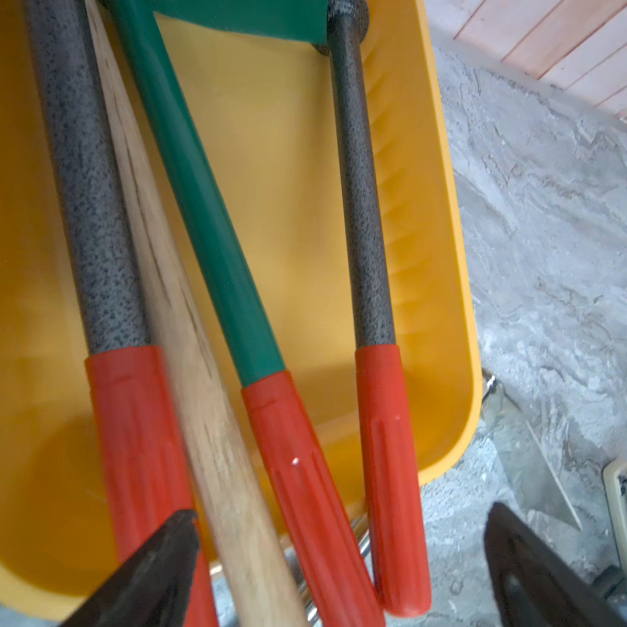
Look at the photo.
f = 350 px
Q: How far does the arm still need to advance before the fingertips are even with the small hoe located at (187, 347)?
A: ~0.061 m
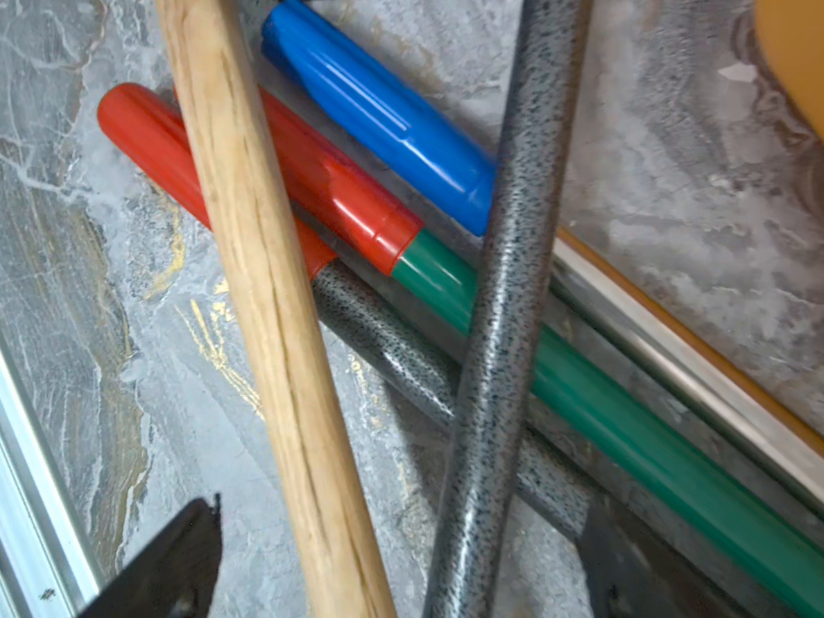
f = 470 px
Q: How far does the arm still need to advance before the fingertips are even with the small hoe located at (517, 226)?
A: ~0.068 m
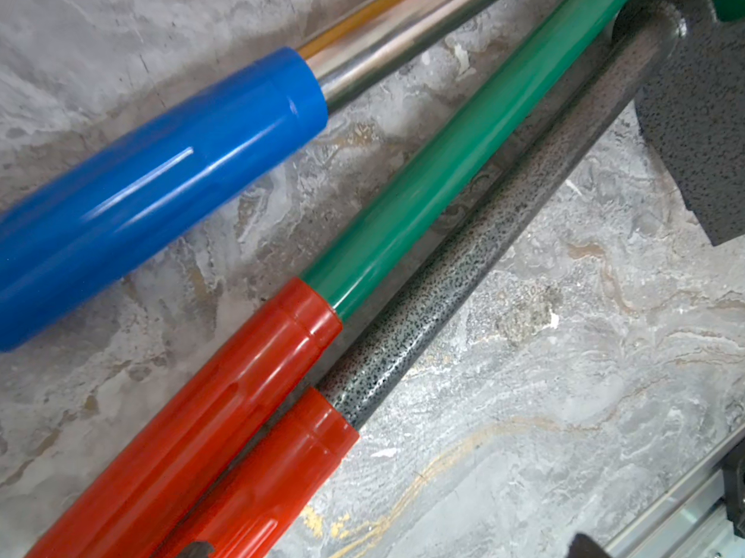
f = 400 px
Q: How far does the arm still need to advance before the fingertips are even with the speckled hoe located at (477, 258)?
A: ~0.084 m
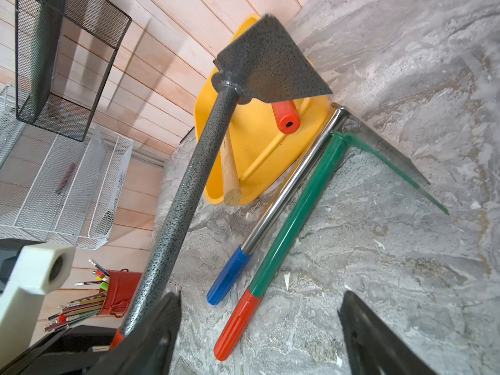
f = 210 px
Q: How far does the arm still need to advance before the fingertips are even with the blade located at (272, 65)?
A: ~0.140 m
